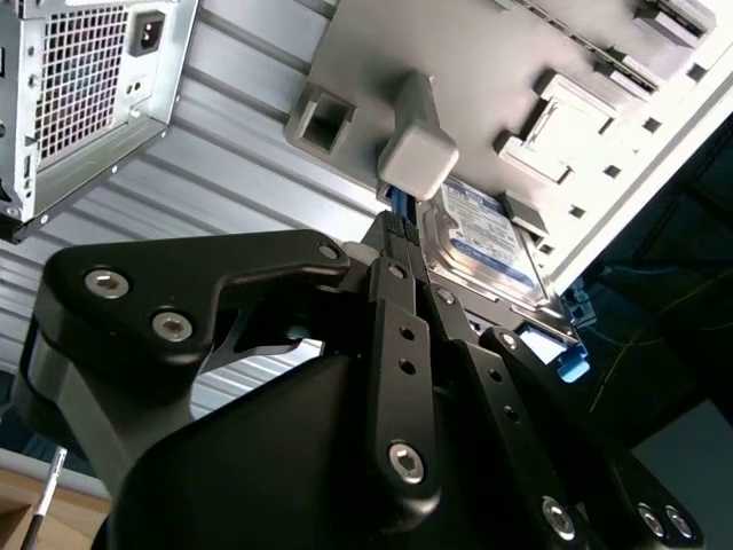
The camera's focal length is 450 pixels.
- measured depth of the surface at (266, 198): 377 millimeters
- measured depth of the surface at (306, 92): 323 millimeters
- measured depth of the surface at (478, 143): 334 millimeters
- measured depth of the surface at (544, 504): 67 millimeters
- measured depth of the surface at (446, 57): 304 millimeters
